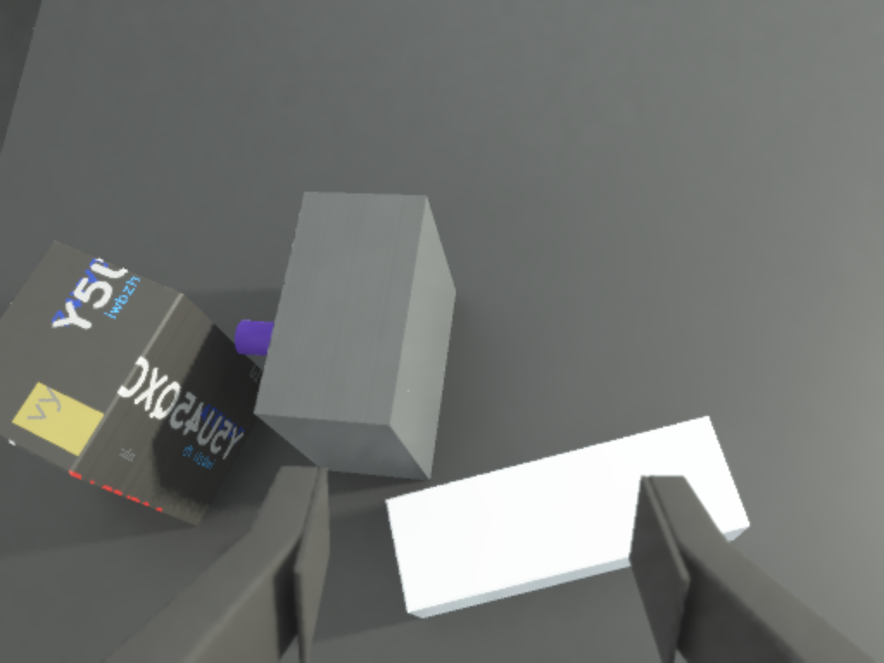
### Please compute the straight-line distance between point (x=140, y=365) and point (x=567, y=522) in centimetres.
14.3

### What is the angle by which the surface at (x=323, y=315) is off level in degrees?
0

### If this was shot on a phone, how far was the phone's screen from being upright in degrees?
65

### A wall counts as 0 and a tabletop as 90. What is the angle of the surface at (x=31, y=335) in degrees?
90

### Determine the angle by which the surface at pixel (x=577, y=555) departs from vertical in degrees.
90

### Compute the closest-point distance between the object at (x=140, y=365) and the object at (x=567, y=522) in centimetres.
7.1

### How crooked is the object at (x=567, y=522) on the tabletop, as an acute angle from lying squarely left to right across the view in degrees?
13

